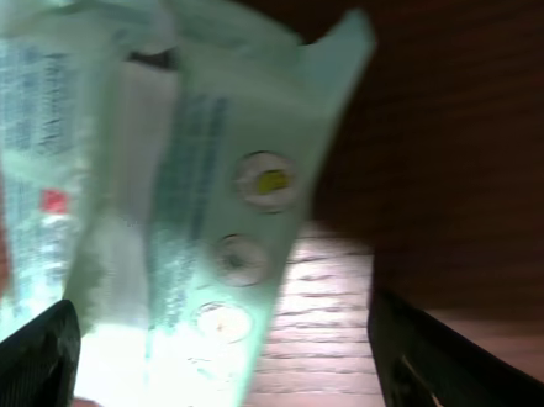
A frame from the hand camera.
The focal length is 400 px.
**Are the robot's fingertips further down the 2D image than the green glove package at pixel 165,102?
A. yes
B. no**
A. yes

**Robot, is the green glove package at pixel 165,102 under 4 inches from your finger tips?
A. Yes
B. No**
A. Yes

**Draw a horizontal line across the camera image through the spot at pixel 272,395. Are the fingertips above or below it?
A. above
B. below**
A. above

